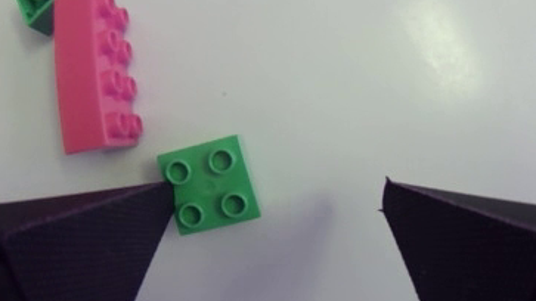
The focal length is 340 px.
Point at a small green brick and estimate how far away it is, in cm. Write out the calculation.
Location: (205, 183)
Opposite edges: (197, 145), (220, 226)
Span in the image = √((220 − 197)² + (226 − 145)²) = 84 px
Physical span ≈ 3.0 cm
Depth = focal length × physical span ÷ span in the image = 340 × 3.0 ÷ 84 = 12.1 cm
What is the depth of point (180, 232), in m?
0.114
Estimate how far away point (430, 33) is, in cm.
14.4
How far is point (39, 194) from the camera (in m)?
0.130
